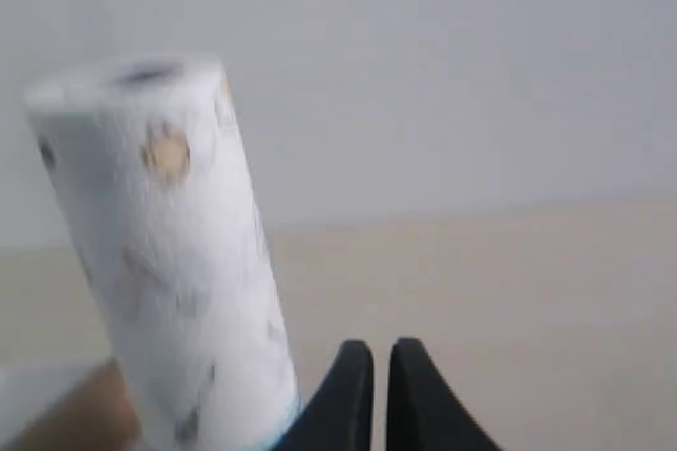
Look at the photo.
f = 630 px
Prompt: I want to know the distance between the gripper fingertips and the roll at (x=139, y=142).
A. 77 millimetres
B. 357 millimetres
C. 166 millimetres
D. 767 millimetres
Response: C.

